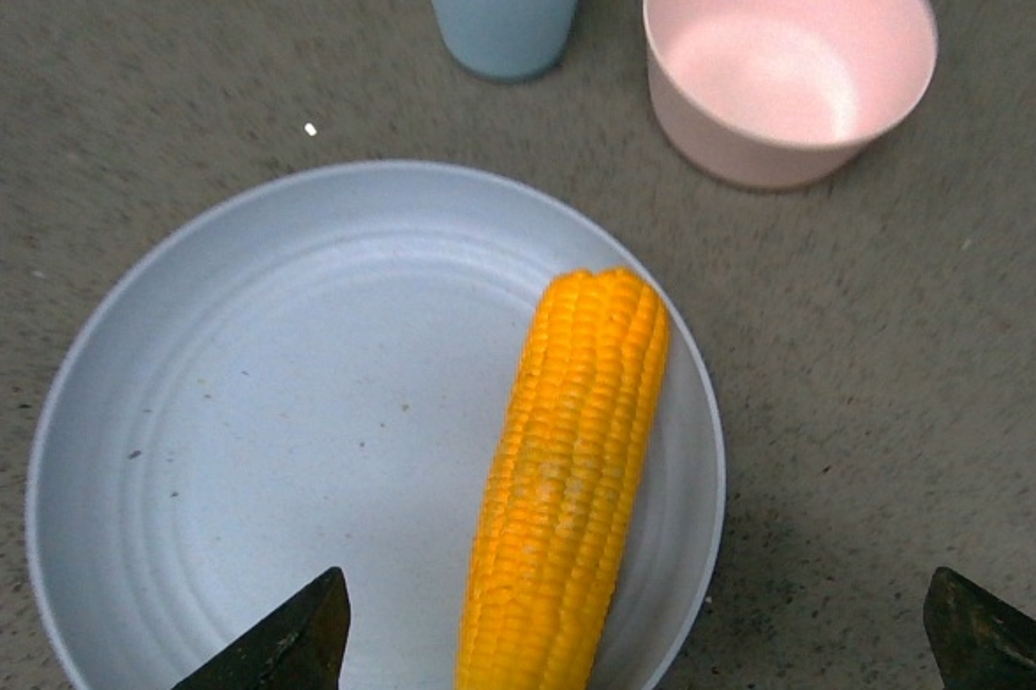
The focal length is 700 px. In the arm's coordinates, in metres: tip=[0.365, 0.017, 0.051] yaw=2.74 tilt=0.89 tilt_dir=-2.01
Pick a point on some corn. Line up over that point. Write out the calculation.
Corn: pixel (566, 472)
Going straight down, the gripper lands at: (571, 640)
Gap right in the image ≈ -0.002 m
Gap up in the image ≈ 0.047 m
Image right, in the arm's axes = (cos(yaw), sin(yaw)) = (cos(2.74), sin(2.74)) = (-0.920, 0.391)
Image up, in the arm's axes = (-sin(yaw), cos(yaw)) = (-0.391, -0.920)
Move = gap right · image right + gap up · image up = -0.002 · (-0.920, 0.391) + 0.047 · (-0.391, -0.920) = (-0.017, -0.044) m
New position = tip + move = (0.365, 0.017) + (-0.017, -0.044) = (0.348, -0.027) m
Distance to move = √((-0.017)² + (-0.044)²) = 0.047 m
Lined up to begin with (within 0.02 m)? 0.047 ≥ 0.02, so no
